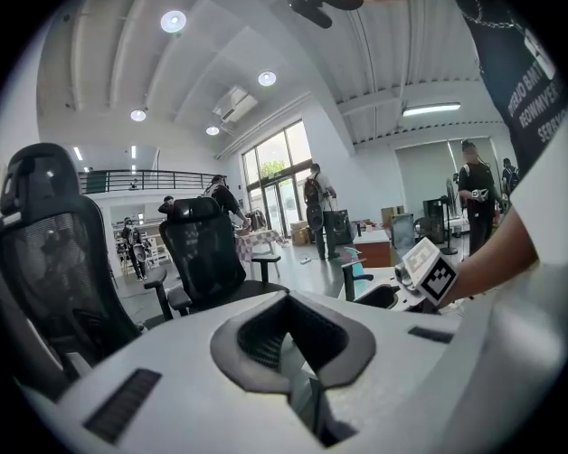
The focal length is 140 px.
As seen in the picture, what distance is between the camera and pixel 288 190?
5197 millimetres

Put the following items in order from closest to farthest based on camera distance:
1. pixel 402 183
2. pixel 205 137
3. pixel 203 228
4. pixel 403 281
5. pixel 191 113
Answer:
pixel 403 281 → pixel 203 228 → pixel 402 183 → pixel 191 113 → pixel 205 137

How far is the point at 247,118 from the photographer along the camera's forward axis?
466.9 cm

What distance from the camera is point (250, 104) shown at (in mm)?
3946

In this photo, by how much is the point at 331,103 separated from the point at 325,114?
294.4cm

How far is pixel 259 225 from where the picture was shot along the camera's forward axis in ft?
18.514

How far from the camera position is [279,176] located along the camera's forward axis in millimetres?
5251

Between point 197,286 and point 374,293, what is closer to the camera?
point 374,293

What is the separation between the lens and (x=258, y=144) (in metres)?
5.560

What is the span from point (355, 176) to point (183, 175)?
657.4 centimetres

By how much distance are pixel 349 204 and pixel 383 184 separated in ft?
3.706

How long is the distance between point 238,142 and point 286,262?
18.421 feet

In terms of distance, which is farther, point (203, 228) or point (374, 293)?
point (203, 228)

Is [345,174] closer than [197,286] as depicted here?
No

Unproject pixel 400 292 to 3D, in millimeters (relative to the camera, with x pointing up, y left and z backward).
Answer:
(-122, -213, -193)

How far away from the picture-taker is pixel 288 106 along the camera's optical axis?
12.275 ft

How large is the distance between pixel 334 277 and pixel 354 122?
10.181 ft

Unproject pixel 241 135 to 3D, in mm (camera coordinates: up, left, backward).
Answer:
(3843, 1802, -4949)

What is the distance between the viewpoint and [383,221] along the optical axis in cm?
330.0

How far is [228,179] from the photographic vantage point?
21.581 feet

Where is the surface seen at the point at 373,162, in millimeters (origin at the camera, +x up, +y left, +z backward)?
(1829, -2522, -3256)

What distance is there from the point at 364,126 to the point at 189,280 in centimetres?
397.5

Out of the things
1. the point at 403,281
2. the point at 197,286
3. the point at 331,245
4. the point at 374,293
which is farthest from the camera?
the point at 331,245
